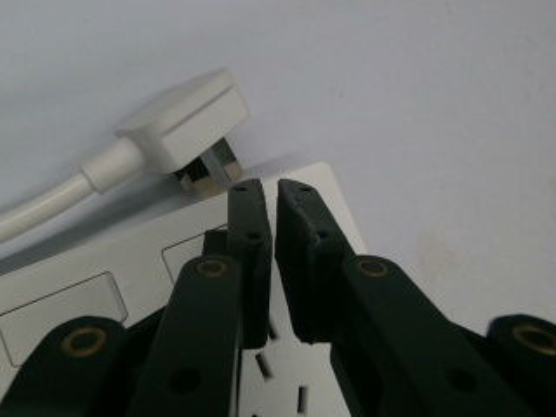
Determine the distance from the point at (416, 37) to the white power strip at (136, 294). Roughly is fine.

~174 millimeters

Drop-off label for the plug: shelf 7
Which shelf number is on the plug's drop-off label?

Shelf 7

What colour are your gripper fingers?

Black

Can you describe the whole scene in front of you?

A white power strip with slotted socket holes lies on a pale, plain surface, partly hidden behind my dark gripper fingers. A white plug with metal prongs rests beside the strip, and its thick white cable runs off to the left.

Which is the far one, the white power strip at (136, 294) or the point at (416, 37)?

The point at (416, 37)

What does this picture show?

My black gripper fingers are over a white power strip, with a white plug on a cable lying next to it.

